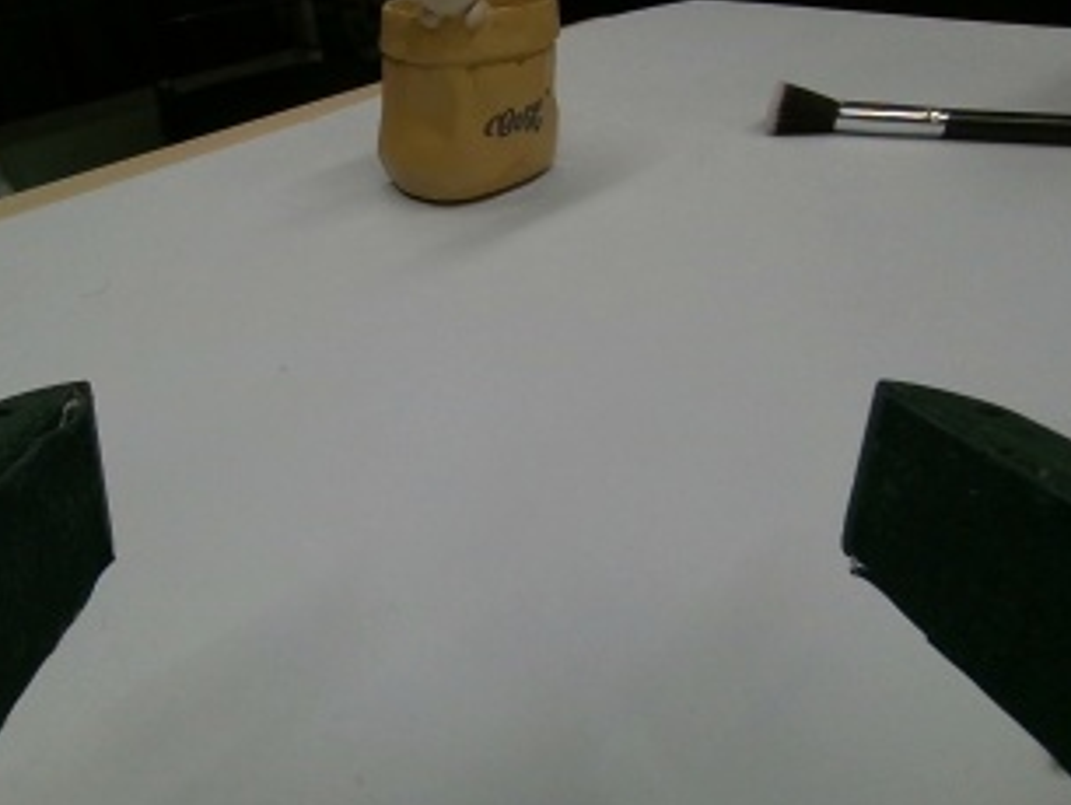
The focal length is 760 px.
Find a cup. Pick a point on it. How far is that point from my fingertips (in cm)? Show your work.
Where the fingertips would meet: at (488, 456), depth ≈ 11.4 cm
Cup: at (470, 92), depth ≈ 31.4 cm
Forward = object depth - fingertip depth = 31.4 - 11.4 = 20.0 cm
Right of the fingertips ≈ 1.0 cm
Down from the fingertips ≈ -13.8 cm
Straight-line distance = √(forward² + right² + down²) = √(20.0² + 1.0² + (-13.8)²) = 24.3 cm
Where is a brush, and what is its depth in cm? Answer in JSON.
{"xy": [960, 120], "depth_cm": 34.5}
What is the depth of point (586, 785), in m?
0.135
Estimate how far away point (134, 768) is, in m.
0.145
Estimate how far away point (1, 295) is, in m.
0.315
